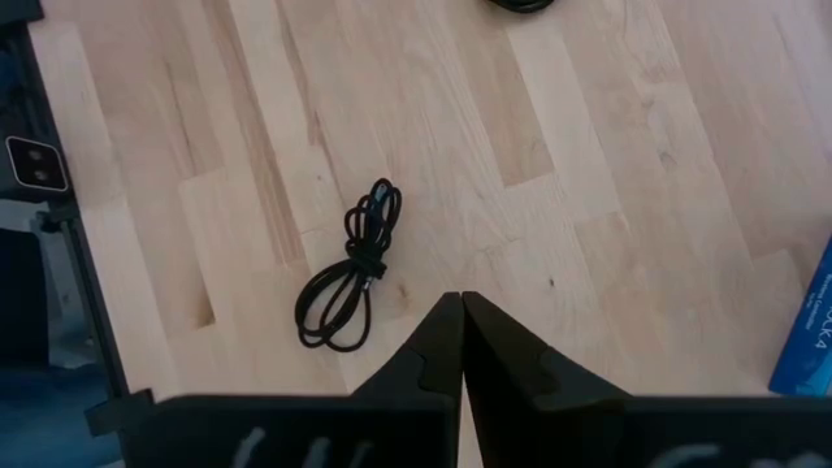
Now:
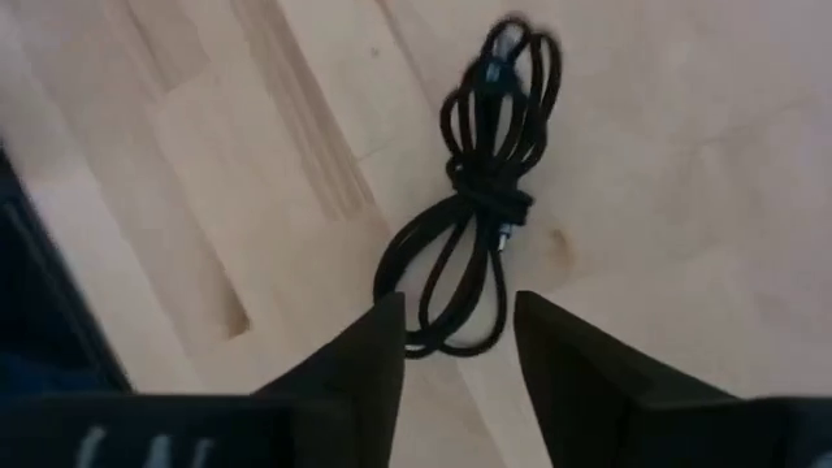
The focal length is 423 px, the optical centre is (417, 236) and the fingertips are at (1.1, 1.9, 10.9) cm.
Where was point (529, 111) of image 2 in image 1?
[385, 226]
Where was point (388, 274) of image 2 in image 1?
[306, 298]
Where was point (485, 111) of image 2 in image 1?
[369, 221]
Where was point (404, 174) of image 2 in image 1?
[324, 244]
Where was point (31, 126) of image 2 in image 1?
[97, 178]
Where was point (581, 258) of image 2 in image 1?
[413, 302]
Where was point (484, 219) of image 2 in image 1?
[360, 273]
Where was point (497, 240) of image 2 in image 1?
[364, 284]
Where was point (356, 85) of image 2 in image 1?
[306, 193]
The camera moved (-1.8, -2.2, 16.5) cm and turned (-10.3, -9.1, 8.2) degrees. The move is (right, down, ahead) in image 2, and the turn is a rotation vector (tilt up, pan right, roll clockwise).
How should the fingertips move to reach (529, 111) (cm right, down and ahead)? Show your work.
In image 1: (385, 226)
Lens distortion: small
Corrected for the turn = (385, 226) rotated by (10.3, 9.1, -8.2) degrees = (446, 149)
Shift in x = 446 - 529 = -83 px
Pixels from centre = 446 - 417 = 29 px
Depth = (focal length × move right - pixels from centre × move ahead) / shift = (423 × (-1.8) - 29 × 16.5) / (-83) = (-761.4 - 478.5) / (-83) = -1239.9 / (-83) = 14.9 cm
Right of the camera = (x - centre x) × depth / focal length = (529 - 417) × 14.9 / 423 = 3.9 cm
Down from the camera = (y - centre y) × depth / focal length = (111 - 236) × 14.9 / 423 = -4.4 cm
From the fingertips = (right, down, depth) - fingertips = (3.9, -4.4, 14.9) - (1.1, 1.9, 10.9) = (2.8, -6.3, 4.0) cm
Is that point where the fingertips would close? no
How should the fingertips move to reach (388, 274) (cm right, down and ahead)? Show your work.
In image 1: (306, 298)
Lens distortion: small
Corrected for the turn = (306, 298) rotated by (10.3, 9.1, -8.2) degrees = (381, 231)
Shift in y = 231 - 274 = -43 px
Pixels from centre = 231 - 236 = -5 px
Depth = (focal length × move down - pixels from centre × move ahead) / shift = (423 × (-2.2) - (-5) × 16.5) / (-43) = (-930.6 - (-82.5)) / (-43) = -848.1 / (-43) = 19.7 cm
Right of the camera = (x - centre x) × depth / focal length = (388 - 417) × 19.7 / 423 = -1.4 cm
Down from the camera = (y - centre y) × depth / focal length = (274 - 236) × 19.7 / 423 = 1.8 cm
From the fingertips = (right, down, depth) - fingertips = (-1.4, 1.8, 19.7) - (1.1, 1.9, 10.9) = (-2.5, -0.1, 8.8) cm
Is that point where the fingertips would close? no
